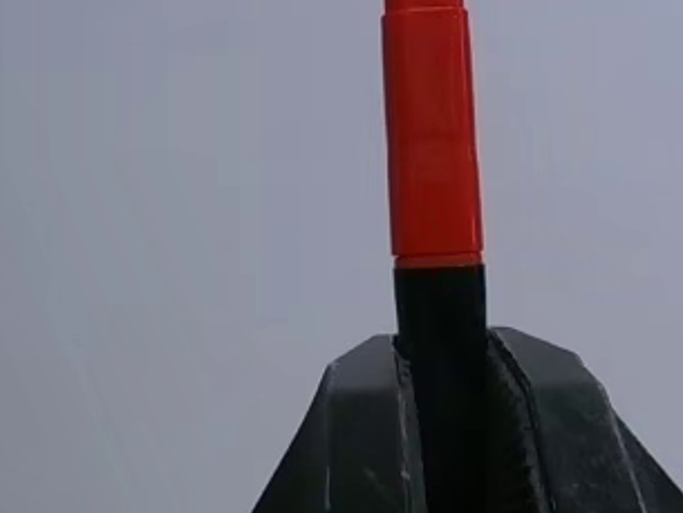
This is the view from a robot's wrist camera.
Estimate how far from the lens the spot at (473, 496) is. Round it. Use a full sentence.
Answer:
From the viewpoint of this photo, the spot at (473, 496) is 9 cm away.
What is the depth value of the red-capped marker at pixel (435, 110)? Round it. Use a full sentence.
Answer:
From where the picture was taken, the red-capped marker at pixel (435, 110) is about 10 cm away.
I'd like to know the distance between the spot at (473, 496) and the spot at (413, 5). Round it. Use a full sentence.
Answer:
A straight line from the spot at (473, 496) to the spot at (413, 5) would be 5 cm long.
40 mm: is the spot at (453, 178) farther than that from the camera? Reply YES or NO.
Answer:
YES
